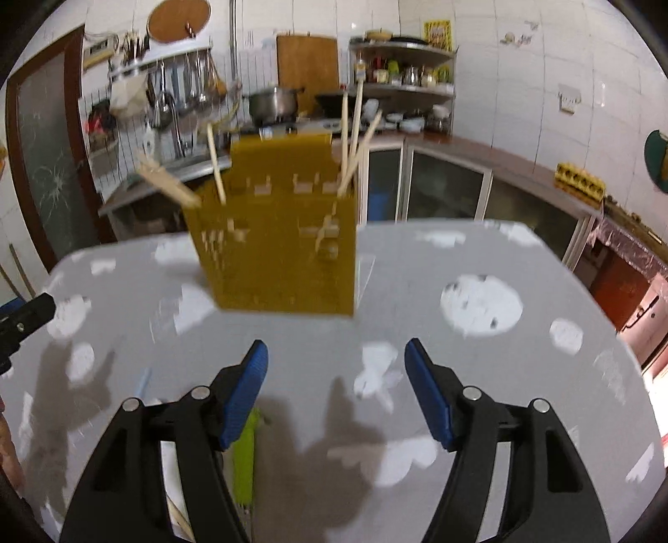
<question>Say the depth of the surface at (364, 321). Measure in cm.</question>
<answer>25.4 cm</answer>
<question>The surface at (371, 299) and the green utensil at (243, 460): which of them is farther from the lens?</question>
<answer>The surface at (371, 299)</answer>
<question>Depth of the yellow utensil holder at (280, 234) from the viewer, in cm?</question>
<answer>20.6 cm</answer>
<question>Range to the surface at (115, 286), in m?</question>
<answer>0.293 m</answer>
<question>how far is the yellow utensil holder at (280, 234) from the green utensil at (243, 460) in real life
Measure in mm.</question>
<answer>179 mm</answer>
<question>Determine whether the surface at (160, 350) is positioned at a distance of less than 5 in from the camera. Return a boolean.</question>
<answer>False</answer>
